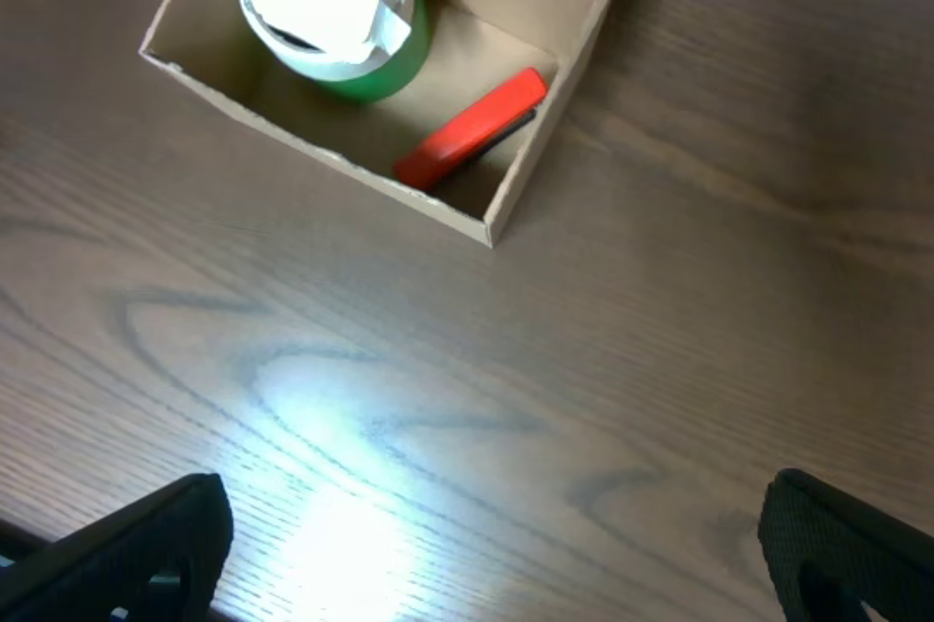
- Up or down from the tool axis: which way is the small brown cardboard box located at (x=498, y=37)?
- up
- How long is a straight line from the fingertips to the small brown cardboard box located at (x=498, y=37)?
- roughly 34.1 centimetres
